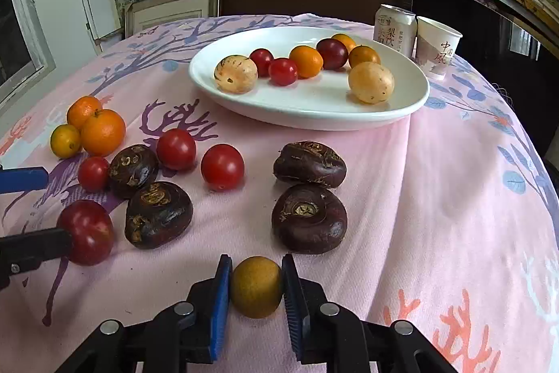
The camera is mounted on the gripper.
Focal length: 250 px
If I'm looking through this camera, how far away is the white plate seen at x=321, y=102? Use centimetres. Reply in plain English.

Maybe 20.9 cm.

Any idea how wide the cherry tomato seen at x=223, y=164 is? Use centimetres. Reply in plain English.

It measures about 2.7 cm.

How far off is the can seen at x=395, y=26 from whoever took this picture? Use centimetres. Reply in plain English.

Its depth is about 23.4 cm.

